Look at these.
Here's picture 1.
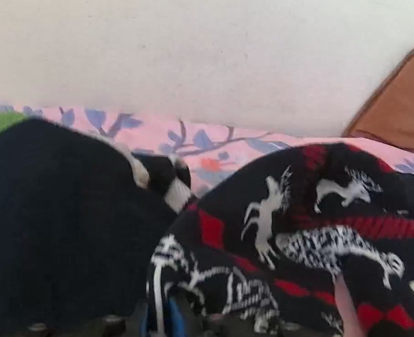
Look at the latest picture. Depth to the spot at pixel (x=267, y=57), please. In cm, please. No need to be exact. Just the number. 41
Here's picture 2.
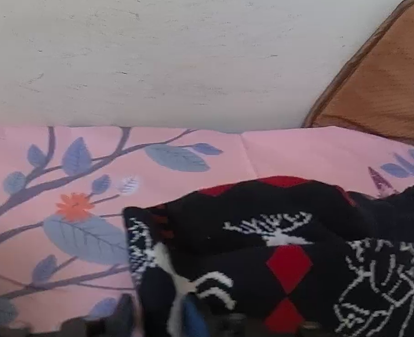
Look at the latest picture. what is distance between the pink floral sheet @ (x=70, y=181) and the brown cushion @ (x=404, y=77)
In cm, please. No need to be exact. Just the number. 34
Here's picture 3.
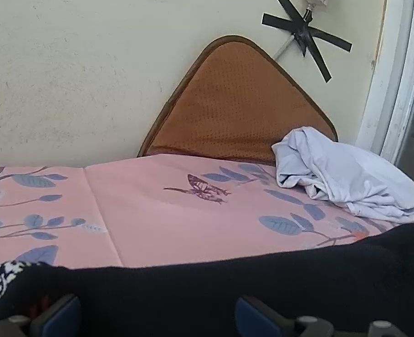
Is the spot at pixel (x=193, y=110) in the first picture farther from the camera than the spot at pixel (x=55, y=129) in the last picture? yes
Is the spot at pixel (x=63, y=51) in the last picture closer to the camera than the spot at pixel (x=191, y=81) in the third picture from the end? yes
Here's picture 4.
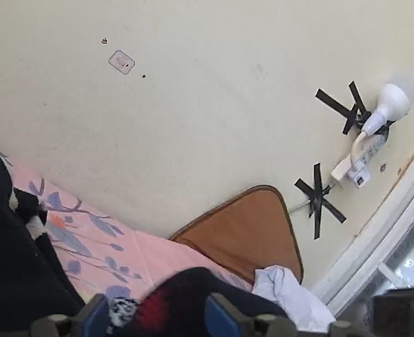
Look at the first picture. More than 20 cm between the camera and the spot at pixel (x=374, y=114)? yes
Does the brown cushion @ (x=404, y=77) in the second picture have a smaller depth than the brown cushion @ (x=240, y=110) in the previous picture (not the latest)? yes
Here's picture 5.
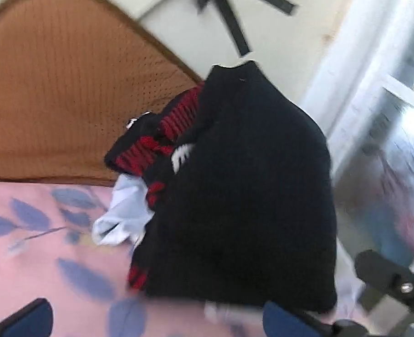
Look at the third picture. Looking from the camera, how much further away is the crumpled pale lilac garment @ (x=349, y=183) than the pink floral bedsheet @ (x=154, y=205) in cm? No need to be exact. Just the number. 11
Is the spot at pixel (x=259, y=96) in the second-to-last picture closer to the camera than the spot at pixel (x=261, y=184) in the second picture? no
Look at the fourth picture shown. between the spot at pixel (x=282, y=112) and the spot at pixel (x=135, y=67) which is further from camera spot at pixel (x=282, y=112)
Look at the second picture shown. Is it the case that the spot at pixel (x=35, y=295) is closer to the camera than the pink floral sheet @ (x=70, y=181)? yes
